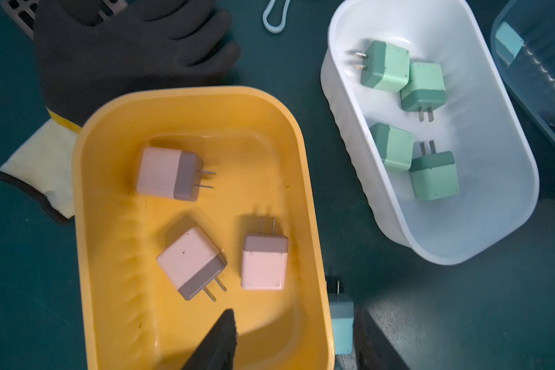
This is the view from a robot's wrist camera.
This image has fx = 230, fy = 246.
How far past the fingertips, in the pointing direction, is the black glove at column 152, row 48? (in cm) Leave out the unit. 17.0
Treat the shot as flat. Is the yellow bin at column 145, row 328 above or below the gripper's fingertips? below
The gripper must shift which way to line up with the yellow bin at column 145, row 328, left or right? left
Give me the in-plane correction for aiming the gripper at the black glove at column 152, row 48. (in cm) left 12.7; up 9.0
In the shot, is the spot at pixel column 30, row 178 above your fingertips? yes
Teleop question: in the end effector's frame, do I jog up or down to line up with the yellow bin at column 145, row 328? down
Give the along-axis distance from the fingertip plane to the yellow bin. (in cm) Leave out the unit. 6.1
